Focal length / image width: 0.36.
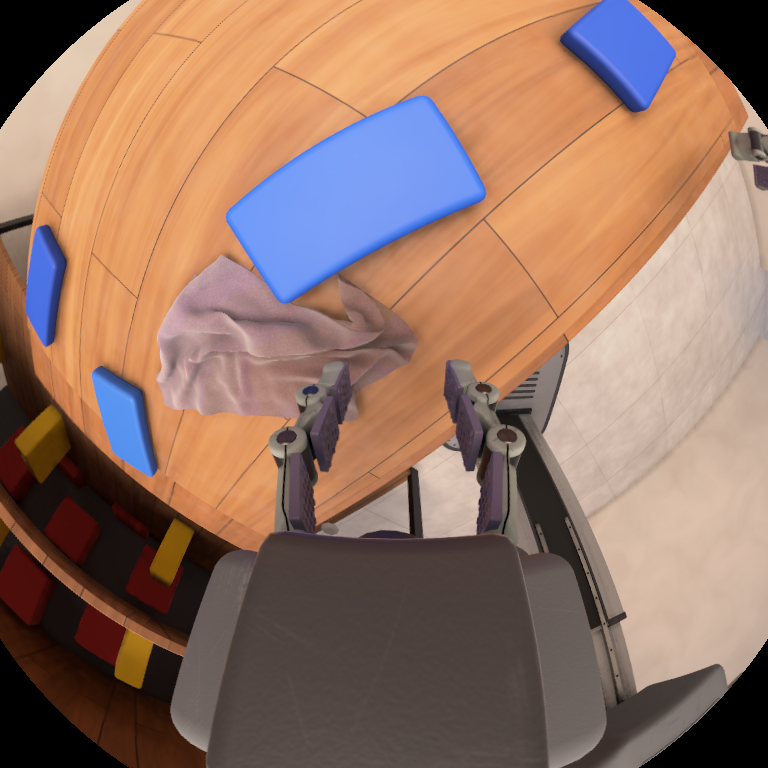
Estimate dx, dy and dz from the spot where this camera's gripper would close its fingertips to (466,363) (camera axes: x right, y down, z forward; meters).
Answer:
(0.036, -0.016, 0.001)

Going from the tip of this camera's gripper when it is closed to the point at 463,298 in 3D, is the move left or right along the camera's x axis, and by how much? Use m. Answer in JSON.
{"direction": "right", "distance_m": 0.056}

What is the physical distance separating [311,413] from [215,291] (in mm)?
171

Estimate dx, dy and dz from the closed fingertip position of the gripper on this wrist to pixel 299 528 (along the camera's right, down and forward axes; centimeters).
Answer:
(-3.1, 3.6, -6.9)

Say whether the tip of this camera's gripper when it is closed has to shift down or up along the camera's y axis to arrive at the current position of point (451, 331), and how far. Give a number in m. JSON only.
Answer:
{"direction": "up", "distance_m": 0.049}

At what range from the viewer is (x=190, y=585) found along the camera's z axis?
3.006 feet

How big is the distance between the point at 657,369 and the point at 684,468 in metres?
1.110

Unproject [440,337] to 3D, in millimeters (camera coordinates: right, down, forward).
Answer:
(47, -39, 226)

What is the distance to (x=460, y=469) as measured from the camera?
1336 mm

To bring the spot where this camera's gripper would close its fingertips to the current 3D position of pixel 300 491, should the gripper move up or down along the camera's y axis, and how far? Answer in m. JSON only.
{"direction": "down", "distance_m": 0.027}

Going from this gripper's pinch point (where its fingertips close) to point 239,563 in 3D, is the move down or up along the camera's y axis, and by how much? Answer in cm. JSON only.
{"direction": "down", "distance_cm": 3.0}

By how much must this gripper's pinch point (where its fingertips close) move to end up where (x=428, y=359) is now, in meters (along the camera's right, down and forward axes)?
(0.032, -0.027, 0.097)

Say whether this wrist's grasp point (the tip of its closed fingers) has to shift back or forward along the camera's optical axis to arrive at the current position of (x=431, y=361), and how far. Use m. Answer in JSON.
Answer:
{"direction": "forward", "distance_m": 0.098}

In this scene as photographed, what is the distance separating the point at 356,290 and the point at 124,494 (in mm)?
1269

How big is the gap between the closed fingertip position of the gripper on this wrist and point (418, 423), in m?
0.140

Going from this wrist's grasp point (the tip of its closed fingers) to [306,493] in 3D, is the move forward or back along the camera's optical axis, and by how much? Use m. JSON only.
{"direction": "back", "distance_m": 0.055}

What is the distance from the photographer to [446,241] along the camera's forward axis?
0.185 m

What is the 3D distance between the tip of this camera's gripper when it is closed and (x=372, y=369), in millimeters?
105

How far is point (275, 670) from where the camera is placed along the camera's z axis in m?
0.014

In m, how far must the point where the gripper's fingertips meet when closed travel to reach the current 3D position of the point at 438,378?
0.115
